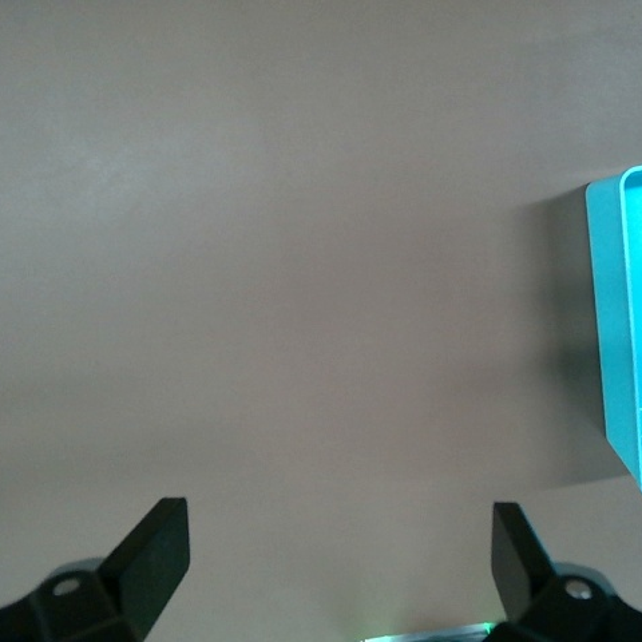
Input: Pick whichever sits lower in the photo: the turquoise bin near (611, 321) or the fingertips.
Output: The fingertips.
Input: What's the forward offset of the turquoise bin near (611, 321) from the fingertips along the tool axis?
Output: 36.2 centimetres.
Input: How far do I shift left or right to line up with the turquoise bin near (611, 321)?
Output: Right 25.1 centimetres.
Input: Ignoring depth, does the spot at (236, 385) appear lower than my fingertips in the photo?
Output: No.
